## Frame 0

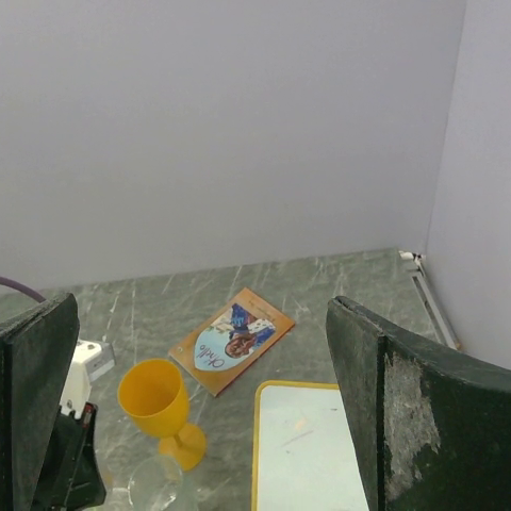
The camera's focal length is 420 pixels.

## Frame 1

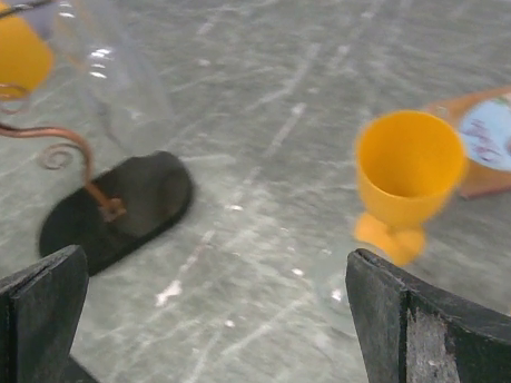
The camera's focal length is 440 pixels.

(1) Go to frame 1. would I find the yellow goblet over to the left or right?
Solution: Right.
